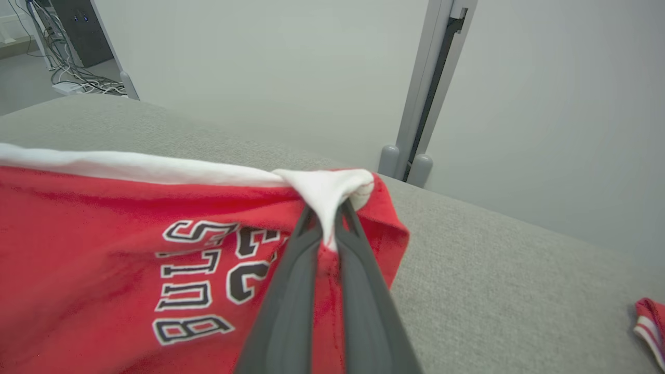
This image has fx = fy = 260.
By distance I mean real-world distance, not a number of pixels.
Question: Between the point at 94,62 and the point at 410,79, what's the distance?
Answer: ~91.0 inches

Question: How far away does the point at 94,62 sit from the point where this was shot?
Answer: ~68.4 inches

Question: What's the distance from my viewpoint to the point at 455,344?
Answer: ~6.0 inches

